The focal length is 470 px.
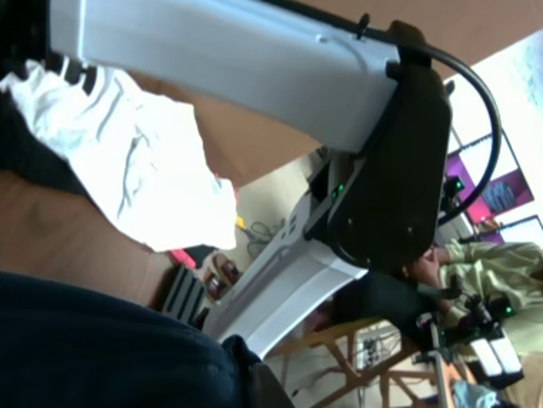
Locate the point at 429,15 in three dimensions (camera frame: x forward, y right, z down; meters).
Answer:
(0.773, 0.249, -0.300)

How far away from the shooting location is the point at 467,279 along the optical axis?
1.863 metres

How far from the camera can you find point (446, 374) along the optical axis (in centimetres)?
161.9

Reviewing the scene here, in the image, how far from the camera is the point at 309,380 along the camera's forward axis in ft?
8.429

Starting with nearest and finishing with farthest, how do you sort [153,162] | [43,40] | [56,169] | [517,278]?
[43,40] → [56,169] → [153,162] → [517,278]

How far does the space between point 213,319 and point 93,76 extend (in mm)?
407

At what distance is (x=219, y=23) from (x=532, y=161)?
4108 mm

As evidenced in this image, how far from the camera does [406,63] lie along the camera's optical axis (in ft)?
0.877

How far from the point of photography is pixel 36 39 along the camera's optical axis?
23.4 cm

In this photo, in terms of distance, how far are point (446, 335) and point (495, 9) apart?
50.55 inches

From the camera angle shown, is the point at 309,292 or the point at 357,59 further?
the point at 309,292

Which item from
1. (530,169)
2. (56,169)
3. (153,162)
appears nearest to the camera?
(56,169)

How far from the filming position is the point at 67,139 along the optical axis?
573mm

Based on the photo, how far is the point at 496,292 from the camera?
70.93 inches

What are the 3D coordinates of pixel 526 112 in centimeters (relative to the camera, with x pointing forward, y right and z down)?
(368.2, 191.1, -68.5)

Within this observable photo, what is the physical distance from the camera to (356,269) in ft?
1.050

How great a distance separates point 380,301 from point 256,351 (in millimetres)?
1479

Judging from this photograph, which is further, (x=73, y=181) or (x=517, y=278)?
(x=517, y=278)

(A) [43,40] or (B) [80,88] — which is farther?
(B) [80,88]

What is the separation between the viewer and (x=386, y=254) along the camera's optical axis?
289 mm

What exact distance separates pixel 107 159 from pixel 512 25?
2.156 ft

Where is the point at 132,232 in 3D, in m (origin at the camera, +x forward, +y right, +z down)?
(0.633, -0.195, 0.040)

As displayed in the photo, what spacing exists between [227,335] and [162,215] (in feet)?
1.048
